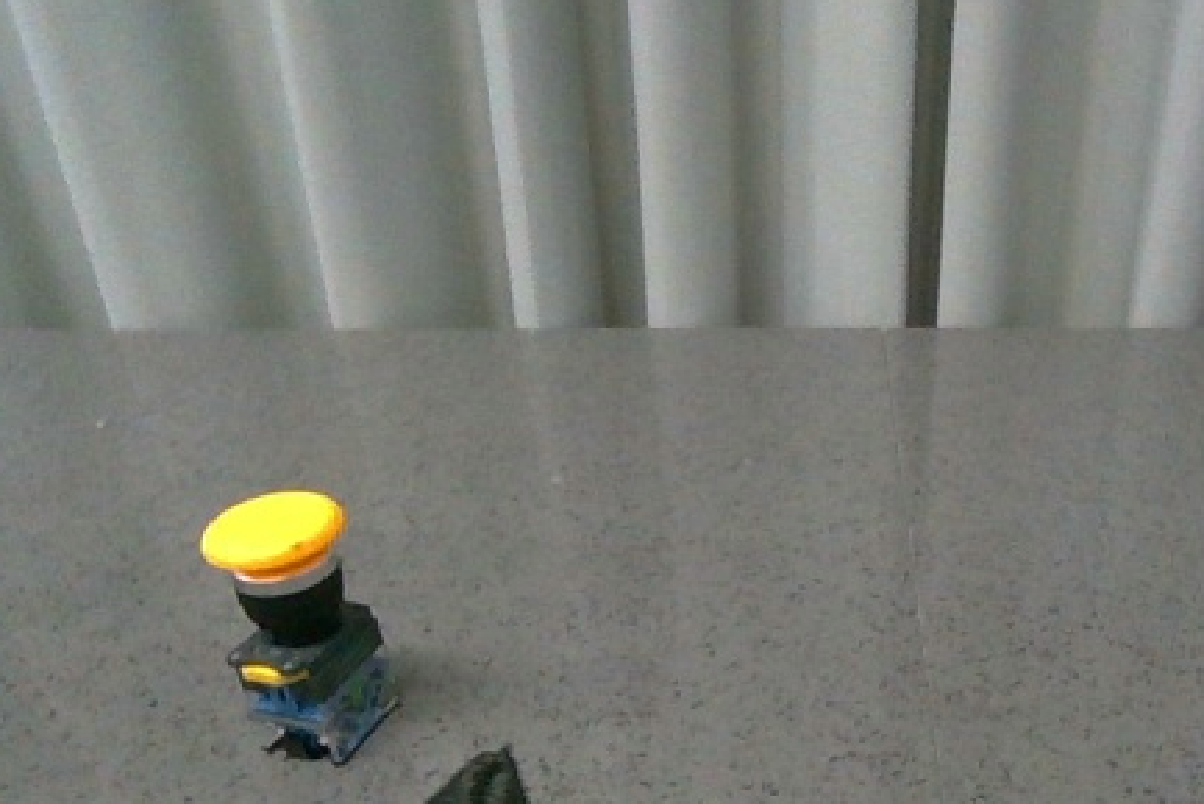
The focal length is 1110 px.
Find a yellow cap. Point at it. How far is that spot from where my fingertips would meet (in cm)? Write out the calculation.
Where the fingertips would meet: at (849, 779), depth ≈ 10.0 cm
Yellow cap: at (282, 532), depth ≈ 31.0 cm
Forward = object depth − fingertip depth = 31.0 − 10.0 = 21.0 cm
Right of the fingertips ≈ -14.3 cm
Down from the fingertips ≈ -2.2 cm
Straight-line distance = √(forward² + right² + down²) = √(21.0² + (-14.3)² + (-2.2)²) = 25.5 cm
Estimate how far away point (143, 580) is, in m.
0.431
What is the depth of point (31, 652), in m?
0.389
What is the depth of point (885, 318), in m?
0.684
